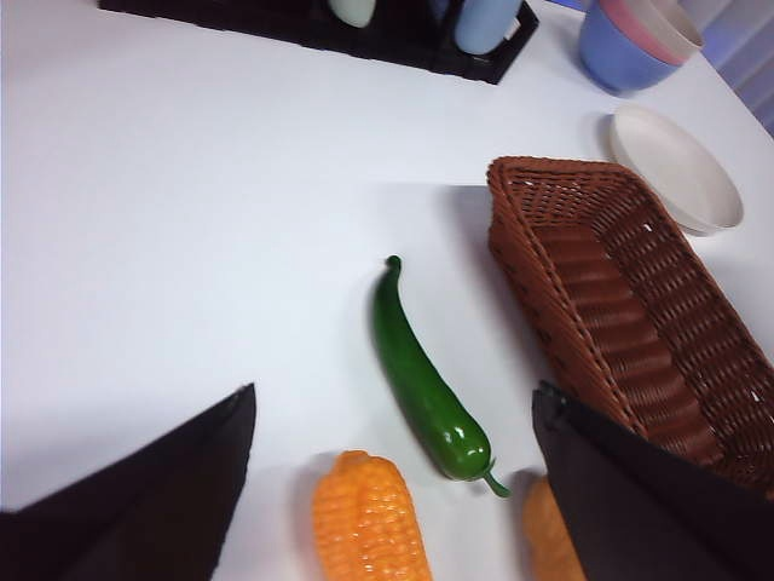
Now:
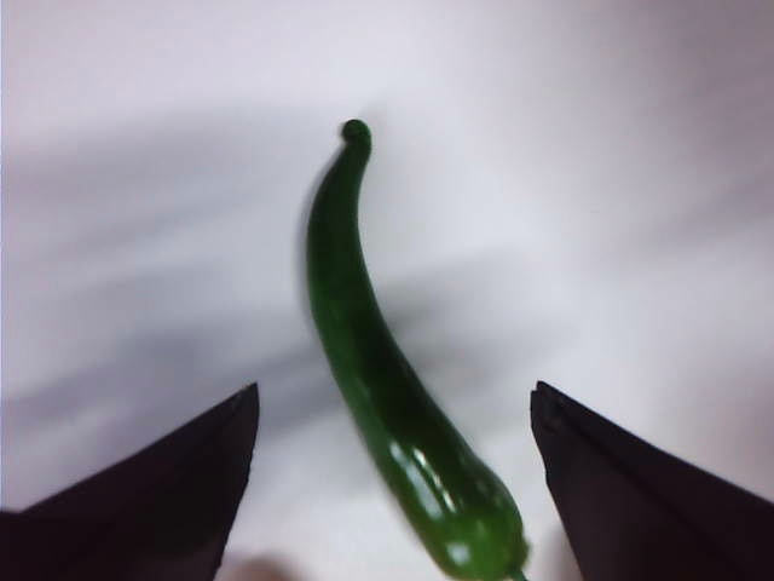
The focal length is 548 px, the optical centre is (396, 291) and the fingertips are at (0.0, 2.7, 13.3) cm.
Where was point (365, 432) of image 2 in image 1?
[404, 408]
